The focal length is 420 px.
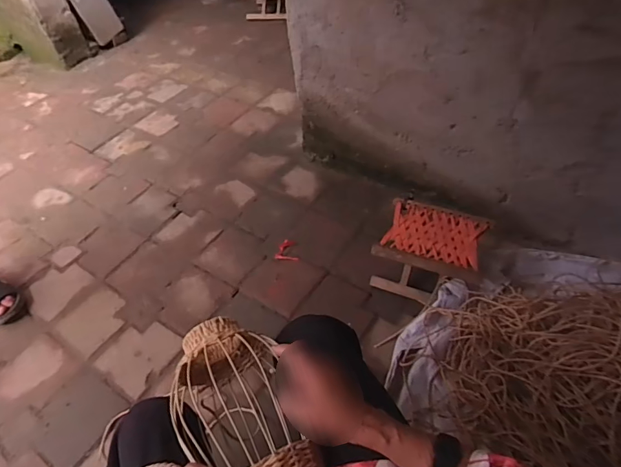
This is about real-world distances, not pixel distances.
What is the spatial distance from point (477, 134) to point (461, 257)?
38.8 centimetres

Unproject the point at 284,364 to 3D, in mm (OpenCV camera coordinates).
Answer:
(-34, 166, 536)

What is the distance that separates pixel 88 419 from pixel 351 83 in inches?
48.54

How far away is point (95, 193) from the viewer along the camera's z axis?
1.711m

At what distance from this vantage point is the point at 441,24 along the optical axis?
108.2 cm

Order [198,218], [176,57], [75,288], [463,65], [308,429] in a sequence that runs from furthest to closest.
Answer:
1. [176,57]
2. [198,218]
3. [75,288]
4. [463,65]
5. [308,429]

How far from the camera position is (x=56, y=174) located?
1828mm

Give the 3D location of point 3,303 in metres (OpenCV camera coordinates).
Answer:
(-0.950, 0.216, 1.309)

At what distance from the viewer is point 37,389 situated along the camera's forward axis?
1157mm

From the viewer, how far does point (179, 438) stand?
1.752ft

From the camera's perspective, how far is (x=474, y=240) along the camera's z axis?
1.138m

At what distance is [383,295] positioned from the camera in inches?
50.11

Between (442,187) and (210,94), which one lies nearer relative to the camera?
(442,187)

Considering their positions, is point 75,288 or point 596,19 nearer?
point 596,19

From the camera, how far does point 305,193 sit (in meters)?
1.632

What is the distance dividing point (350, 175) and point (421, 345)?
80.6 centimetres

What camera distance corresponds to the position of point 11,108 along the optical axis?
2.291 m

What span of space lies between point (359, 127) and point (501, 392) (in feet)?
3.144

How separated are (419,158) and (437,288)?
487 millimetres

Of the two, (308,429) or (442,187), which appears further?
(442,187)

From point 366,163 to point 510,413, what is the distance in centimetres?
97.9

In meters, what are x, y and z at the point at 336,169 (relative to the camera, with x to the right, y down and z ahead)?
(0.106, -0.263, 1.709)

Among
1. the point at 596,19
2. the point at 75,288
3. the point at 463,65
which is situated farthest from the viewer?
the point at 75,288
